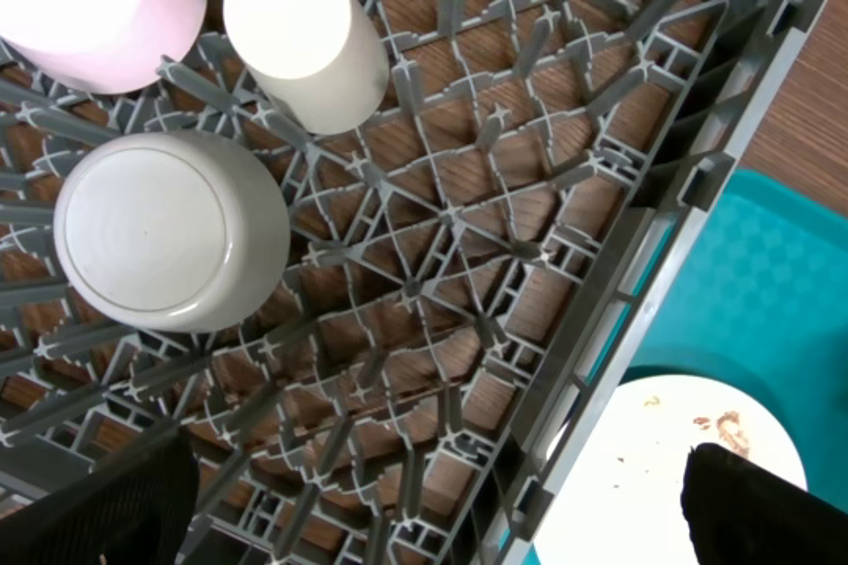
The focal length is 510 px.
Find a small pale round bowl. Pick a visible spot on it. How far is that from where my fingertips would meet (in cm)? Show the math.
Where the fingertips would meet: at (437, 464), depth ≈ 9.5 cm
Small pale round bowl: at (170, 212), depth ≈ 25.0 cm
Ahead = object depth − fingertip depth = 25.0 − 9.5 = 15.5 cm
Right of the fingertips ≈ -13.3 cm
Down from the fingertips ≈ -6.9 cm
Straight-line distance = √(ahead² + right² + down²) = √(15.5² + (-13.3)² + (-6.9)²) = 21.6 cm
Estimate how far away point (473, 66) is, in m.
0.331
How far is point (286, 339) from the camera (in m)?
0.326
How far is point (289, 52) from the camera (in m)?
0.226
